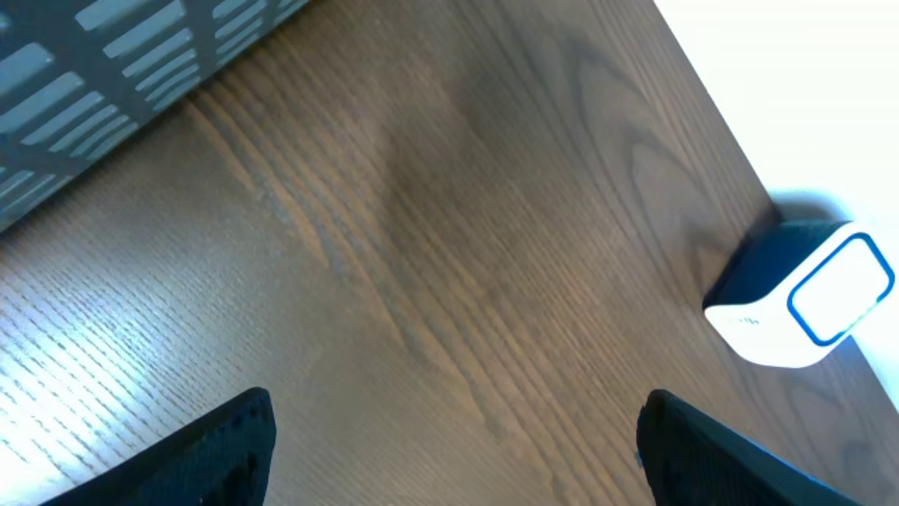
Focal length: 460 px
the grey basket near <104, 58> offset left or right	left: 0.099 meters
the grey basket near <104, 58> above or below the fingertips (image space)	above
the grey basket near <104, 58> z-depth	0.130 meters
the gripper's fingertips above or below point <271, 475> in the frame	above
